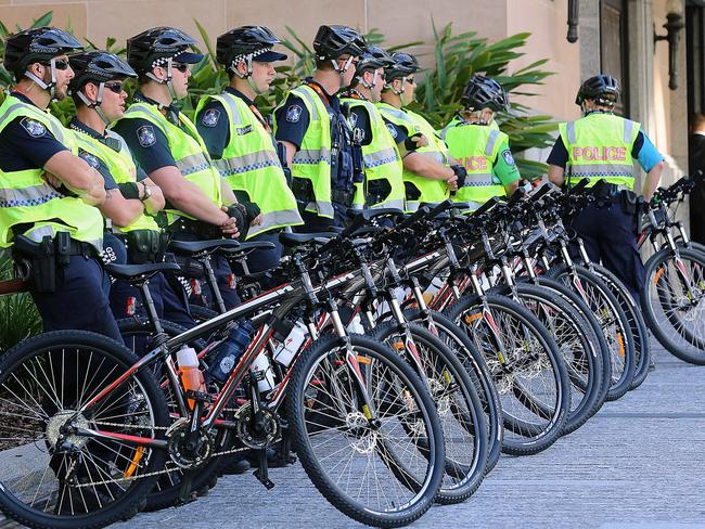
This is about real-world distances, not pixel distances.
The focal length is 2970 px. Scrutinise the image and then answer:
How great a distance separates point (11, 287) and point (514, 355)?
3.38 metres

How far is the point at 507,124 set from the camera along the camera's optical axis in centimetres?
2563

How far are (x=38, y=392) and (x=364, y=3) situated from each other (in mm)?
17360

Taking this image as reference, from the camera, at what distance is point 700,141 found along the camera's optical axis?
4286 cm

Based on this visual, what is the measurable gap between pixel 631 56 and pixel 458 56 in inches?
468

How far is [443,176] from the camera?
1907 centimetres

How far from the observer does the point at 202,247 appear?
39.5 feet

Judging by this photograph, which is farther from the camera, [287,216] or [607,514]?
[287,216]

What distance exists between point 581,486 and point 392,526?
77.7 inches

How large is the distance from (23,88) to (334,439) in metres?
1.85

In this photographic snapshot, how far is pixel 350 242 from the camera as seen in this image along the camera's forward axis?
37.6 feet

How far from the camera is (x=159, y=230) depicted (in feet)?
42.1

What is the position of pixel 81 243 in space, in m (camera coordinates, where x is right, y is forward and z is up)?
(-1.02, 11.17, 0.08)

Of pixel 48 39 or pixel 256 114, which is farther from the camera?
pixel 256 114

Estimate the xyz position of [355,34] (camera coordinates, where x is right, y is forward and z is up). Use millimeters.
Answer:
(15, 16386, 1272)

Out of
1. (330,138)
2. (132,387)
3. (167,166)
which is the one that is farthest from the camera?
(330,138)

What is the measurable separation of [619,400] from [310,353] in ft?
23.8

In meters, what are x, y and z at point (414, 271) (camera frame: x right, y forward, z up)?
(0.29, 13.63, -0.03)

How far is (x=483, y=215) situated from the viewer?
14085 millimetres

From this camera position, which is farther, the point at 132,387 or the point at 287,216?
the point at 287,216

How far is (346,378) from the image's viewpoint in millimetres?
10853

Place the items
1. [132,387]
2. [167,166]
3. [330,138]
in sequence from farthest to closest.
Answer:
[330,138]
[167,166]
[132,387]

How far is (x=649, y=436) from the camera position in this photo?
15052mm
